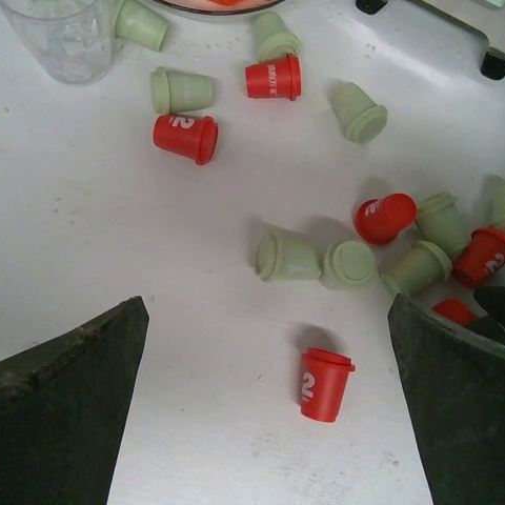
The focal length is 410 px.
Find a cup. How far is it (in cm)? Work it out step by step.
Position in the image: (328, 368)
Endpoints: (309, 418), (331, 353)
Size in pixels = √((331 - 309)² + (418 - 353)²) = 69 px
Actual size ≈ 4.4 cm
Distance from the camera = focal length × actual size / size in pixels = 410 × 4.4 / 69 = 26.1 cm
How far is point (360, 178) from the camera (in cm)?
33.7
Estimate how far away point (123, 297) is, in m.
0.288
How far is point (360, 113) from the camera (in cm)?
31.8
